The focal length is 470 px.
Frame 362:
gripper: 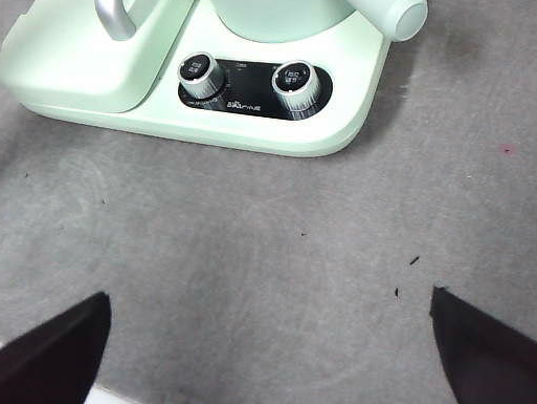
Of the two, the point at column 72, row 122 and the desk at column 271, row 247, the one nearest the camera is the desk at column 271, row 247.
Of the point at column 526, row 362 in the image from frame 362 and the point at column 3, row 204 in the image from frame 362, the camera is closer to the point at column 526, row 362 in the image from frame 362.
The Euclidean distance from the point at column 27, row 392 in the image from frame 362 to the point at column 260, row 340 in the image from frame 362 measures 10.5 inches.
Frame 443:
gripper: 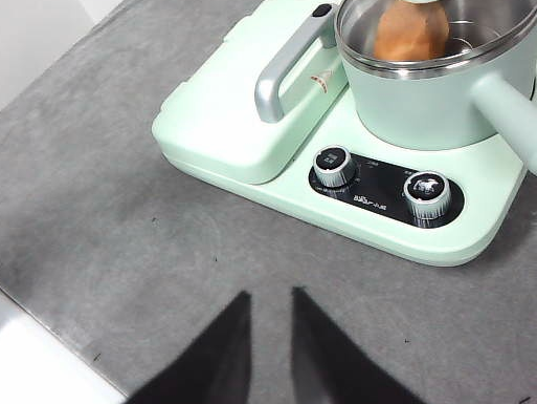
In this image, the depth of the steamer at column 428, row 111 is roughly 14.3 inches.
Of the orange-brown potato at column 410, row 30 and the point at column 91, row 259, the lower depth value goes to the orange-brown potato at column 410, row 30.
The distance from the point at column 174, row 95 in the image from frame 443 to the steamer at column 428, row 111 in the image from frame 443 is 11.3 inches.
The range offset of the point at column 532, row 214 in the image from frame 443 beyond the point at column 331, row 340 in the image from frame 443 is 11.8 inches.
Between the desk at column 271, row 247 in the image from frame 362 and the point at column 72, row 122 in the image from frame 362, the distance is 9.7 inches.
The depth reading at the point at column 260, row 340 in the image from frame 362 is 13.6 inches.
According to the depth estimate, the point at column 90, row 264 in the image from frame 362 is 16.5 inches from the camera.
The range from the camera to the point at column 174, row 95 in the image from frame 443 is 20.8 inches.
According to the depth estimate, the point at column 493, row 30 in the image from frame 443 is 14.9 inches from the camera.
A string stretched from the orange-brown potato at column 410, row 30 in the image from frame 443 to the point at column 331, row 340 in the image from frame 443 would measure 13.4 inches.
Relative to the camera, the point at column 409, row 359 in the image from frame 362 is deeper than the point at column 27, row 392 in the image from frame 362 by 8.7 inches.
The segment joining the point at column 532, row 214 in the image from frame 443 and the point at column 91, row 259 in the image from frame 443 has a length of 17.6 inches.
